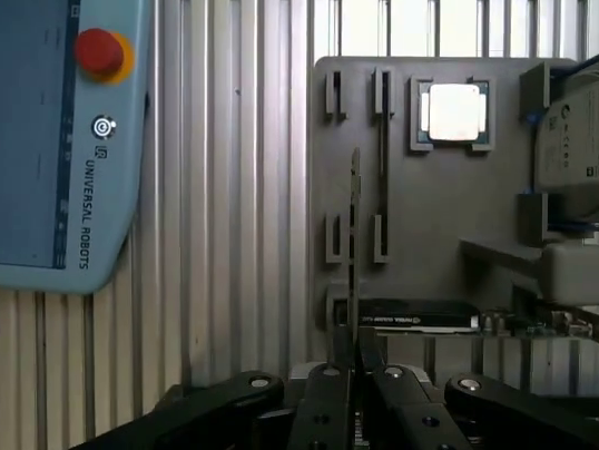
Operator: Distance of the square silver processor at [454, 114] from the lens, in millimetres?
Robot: 323 millimetres
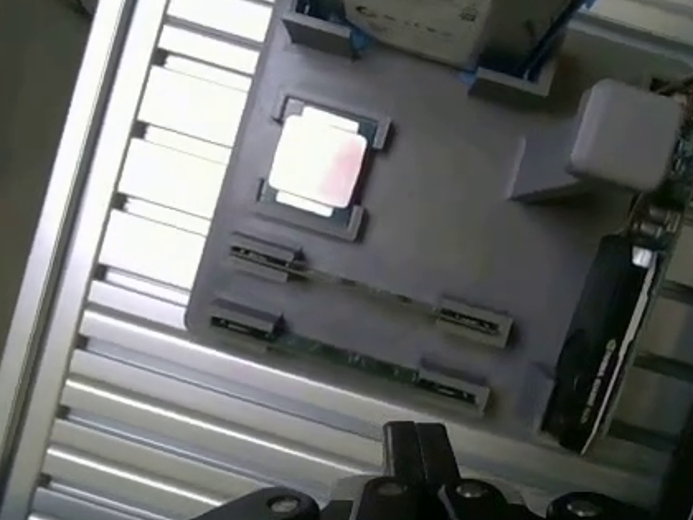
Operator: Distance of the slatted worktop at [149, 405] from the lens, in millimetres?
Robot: 356 millimetres
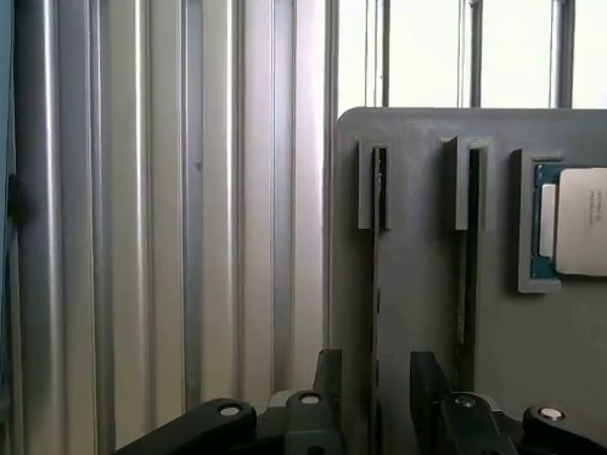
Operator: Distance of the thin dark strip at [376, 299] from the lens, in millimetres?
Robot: 192 millimetres
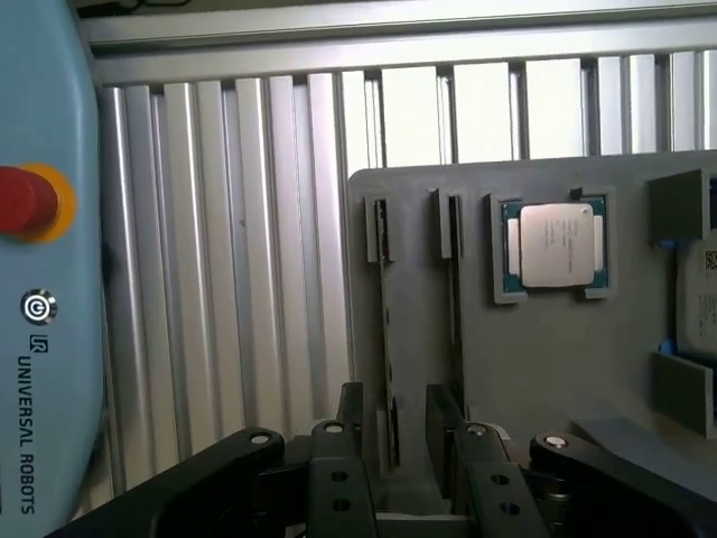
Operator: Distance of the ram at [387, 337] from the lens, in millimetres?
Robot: 233 millimetres
